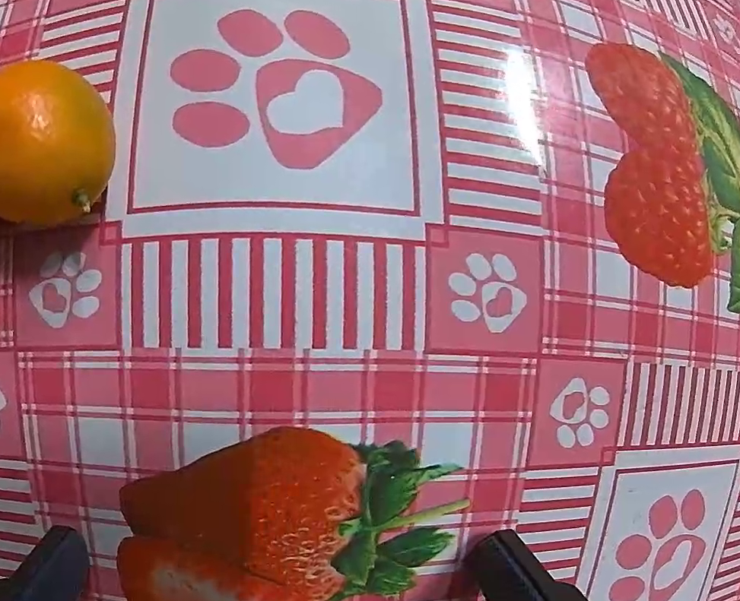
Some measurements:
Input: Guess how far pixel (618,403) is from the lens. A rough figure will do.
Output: The depth is 27 centimetres.
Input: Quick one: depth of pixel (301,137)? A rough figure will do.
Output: It's roughly 24 centimetres from the lens.
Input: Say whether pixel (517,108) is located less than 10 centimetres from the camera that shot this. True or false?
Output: false
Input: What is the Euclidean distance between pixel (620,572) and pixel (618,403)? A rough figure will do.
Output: Somewhere around 13 centimetres.
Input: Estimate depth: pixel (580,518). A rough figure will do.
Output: Maybe 27 centimetres.
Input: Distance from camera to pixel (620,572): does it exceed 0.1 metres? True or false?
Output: true
